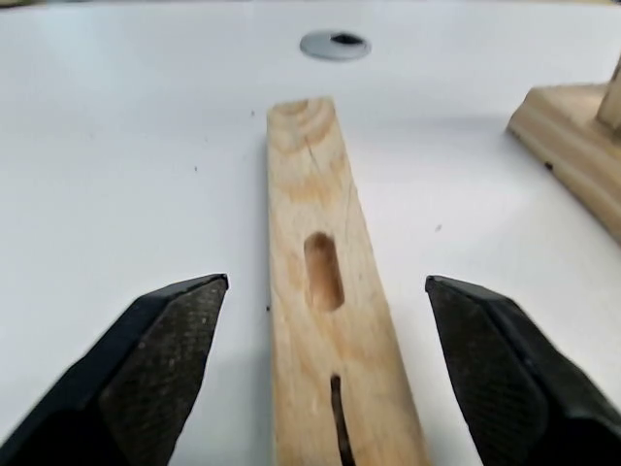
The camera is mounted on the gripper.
1. What distance is there between pixel (313, 429) and pixel (381, 360) (cm)? Tell me briefly.
The distance from pixel (313, 429) to pixel (381, 360) is 2.6 cm.
2. If I'm looking through this camera, how far away is pixel (582, 110) (cm)? Tell me briefly.
The picture puts pixel (582, 110) at a depth of 16.0 cm.
3. Which of the two, pixel (546, 190) or pixel (381, 360), is further from the camera? Tell me briefly.
For pixel (546, 190) versus pixel (381, 360), the deeper object is pixel (546, 190).
4. Estimate the real-world distance between pixel (352, 42) and pixel (546, 190). [cm] Use a full sentence.
In the real scene, pixel (352, 42) and pixel (546, 190) are separated by 20.3 cm, point to point.
5. how far away is pixel (313, 429) from the camera in this shot
[cm] Use a full sentence.
The estimated depth of pixel (313, 429) from the camera is 7.5 cm.
6. Depth to pixel (352, 42), please. [cm] Tell me briefly.
The picture puts pixel (352, 42) at a depth of 25.7 cm.
7. Estimate how far from the lens pixel (434, 298) is. [cm] Tell me briefly.
In camera coordinates, pixel (434, 298) has a depth of 8.6 cm.
8. Let me check the distance from pixel (582, 110) to pixel (434, 298). [cm] Use a full sentence.
The segment joining pixel (582, 110) and pixel (434, 298) has a length of 16.3 cm.
